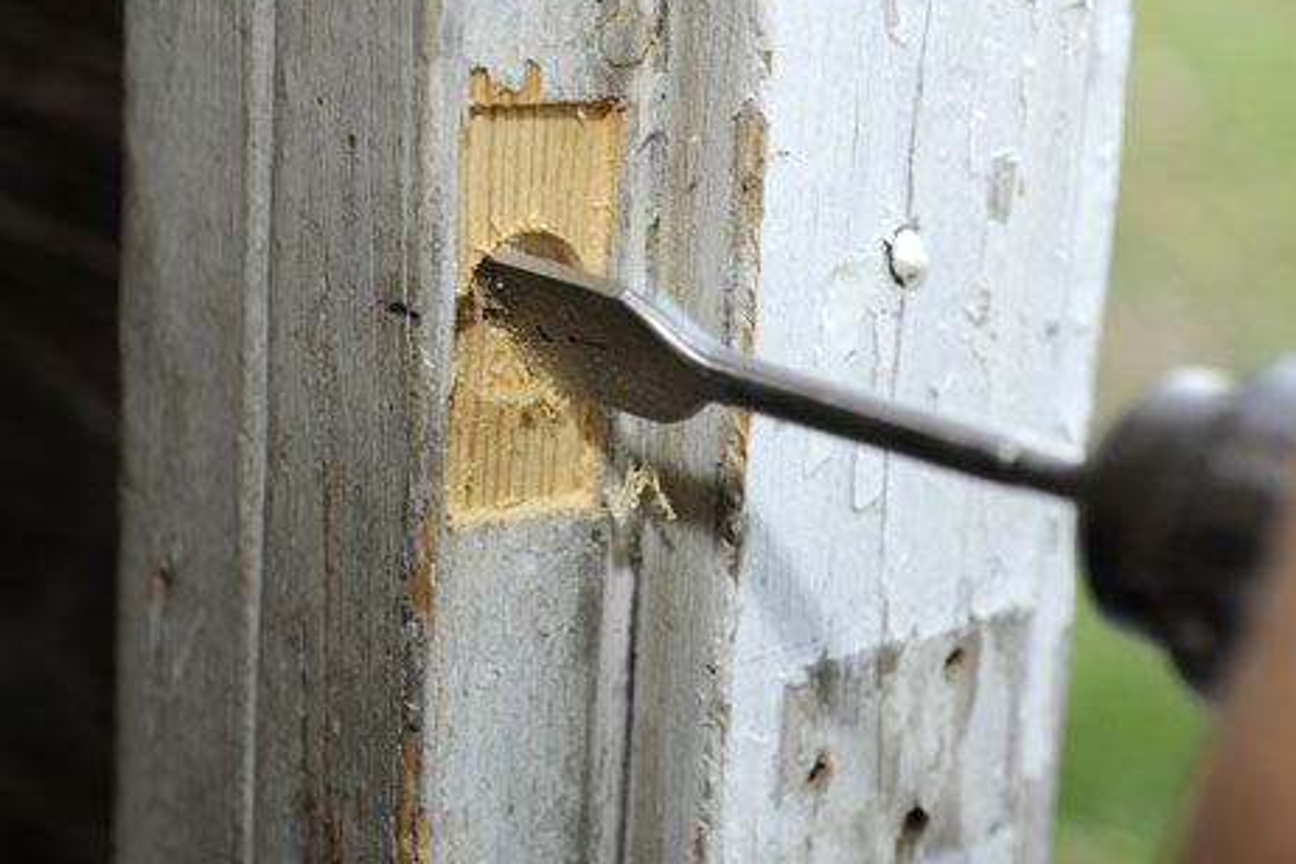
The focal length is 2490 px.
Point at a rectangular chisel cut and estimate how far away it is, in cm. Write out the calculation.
Location: (548, 220)
Opposite edges: (509, 517), (537, 68)
Span in pixels = √((537 − 509)² + (517 − 68)²) = 450 px
Real span ≈ 7.0 cm
Depth = focal length × real span ÷ span in pixels = 2490 × 7.0 ÷ 450 = 38.7 cm
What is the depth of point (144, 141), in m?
0.44
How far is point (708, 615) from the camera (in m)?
0.40
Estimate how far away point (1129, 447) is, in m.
0.30
